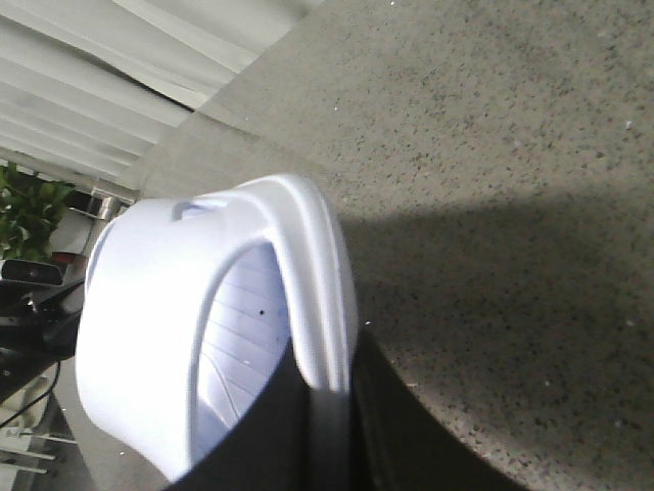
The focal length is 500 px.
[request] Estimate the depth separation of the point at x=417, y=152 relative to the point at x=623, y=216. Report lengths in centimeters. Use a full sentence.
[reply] Seen from the camera, the point at x=417, y=152 lies further off than the point at x=623, y=216 by about 13.2 centimetres.
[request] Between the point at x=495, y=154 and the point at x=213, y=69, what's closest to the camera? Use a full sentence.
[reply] When the point at x=495, y=154 and the point at x=213, y=69 are compared by distance to the camera, the closer is the point at x=495, y=154.
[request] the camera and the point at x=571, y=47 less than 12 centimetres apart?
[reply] No
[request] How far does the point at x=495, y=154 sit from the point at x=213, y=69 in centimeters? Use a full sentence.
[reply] As the crow flies, the point at x=213, y=69 to the point at x=495, y=154 is 62.1 centimetres.
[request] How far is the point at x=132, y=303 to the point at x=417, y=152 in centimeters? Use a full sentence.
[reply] The estimated distance from the point at x=417, y=152 to the point at x=132, y=303 is 23.8 centimetres.
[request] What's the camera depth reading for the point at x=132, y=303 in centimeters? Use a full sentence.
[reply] The estimated depth of the point at x=132, y=303 from the camera is 14.7 centimetres.
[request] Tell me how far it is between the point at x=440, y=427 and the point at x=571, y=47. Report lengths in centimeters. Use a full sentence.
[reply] A string stretched from the point at x=440, y=427 to the point at x=571, y=47 would measure 25.1 centimetres.
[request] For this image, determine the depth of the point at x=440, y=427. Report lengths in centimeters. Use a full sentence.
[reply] Relative to the camera, the point at x=440, y=427 sits at a depth of 7.5 centimetres.
